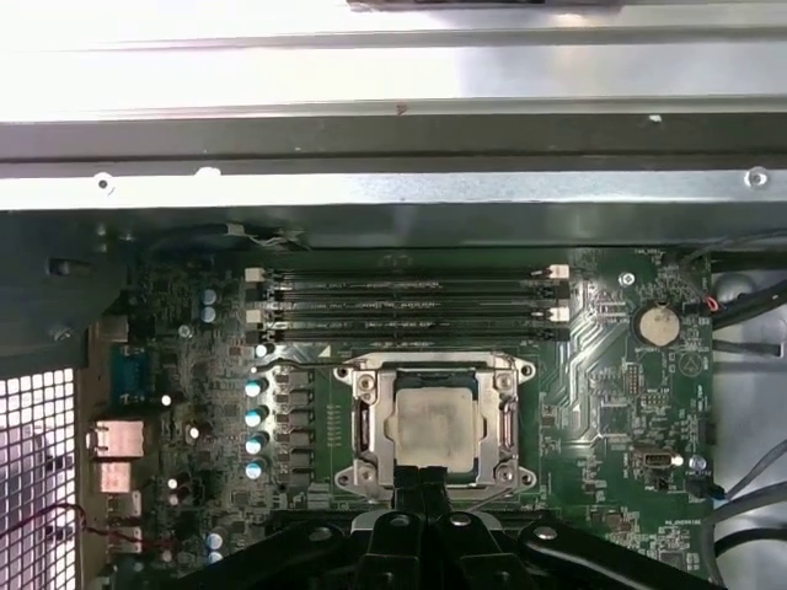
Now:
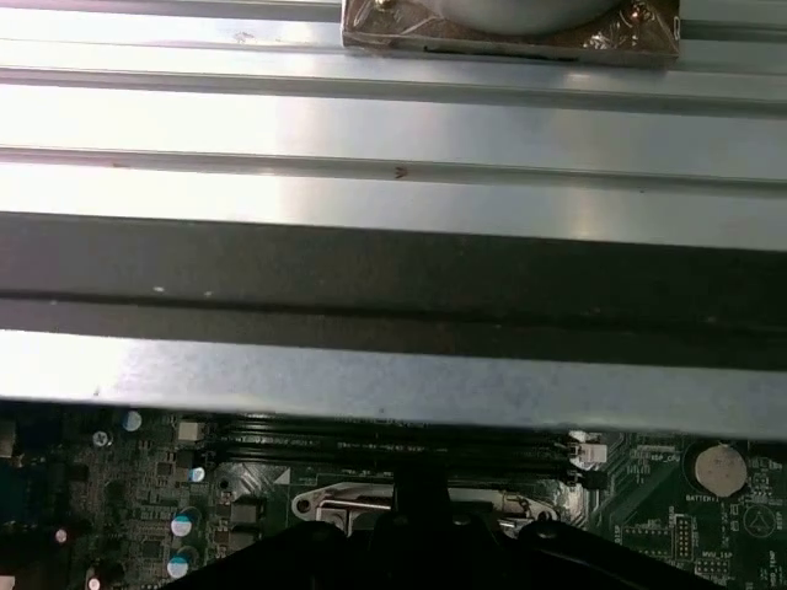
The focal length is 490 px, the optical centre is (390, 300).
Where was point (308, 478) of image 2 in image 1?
[344, 351]
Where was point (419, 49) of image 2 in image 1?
[411, 2]
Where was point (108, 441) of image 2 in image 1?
[190, 334]
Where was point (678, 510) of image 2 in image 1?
[628, 360]
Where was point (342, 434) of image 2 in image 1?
[368, 316]
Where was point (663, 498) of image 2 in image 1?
[617, 350]
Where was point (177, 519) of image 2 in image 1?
[249, 384]
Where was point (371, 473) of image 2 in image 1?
[393, 344]
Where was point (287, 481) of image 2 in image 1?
[328, 354]
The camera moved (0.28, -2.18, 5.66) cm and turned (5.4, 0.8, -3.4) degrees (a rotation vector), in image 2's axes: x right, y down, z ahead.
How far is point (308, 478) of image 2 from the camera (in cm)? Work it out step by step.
In image 1: (344, 351)
Lens distortion: small
Without the rotation = (344, 351) rotated by (-5.4, -0.8, 3.4) degrees = (332, 395)
Disparity in y = 395 − 478 = -83 px
Pixels from centre = 395 − 300 = 95 px
Depth = (focal length × move down − pixels from centre × move ahead) ÷ disparity = (490 × (-2.18) − 95 × 5.66) ÷ (-83) = (-1068.2 − 537.7) ÷ (-83) = -1605.9 ÷ (-83) = 19.3 cm
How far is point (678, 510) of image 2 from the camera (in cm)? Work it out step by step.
In image 1: (628, 360)
Lens distortion: small
Without the rotation = (628, 360) rotated by (-5.4, -0.8, 3.4) degrees = (618, 421)
Disparity in y = 421 − 510 = -89 px
Pixels from centre = 421 − 300 = 121 px
Depth = (focal length × move down − pixels from centre × move ahead) ÷ disparity = (490 × (-2.18) − 121 × 5.66) ÷ (-89) = (-1068.2 − 684.86) ÷ (-89) = -1753.06 ÷ (-89) = 19.7 cm
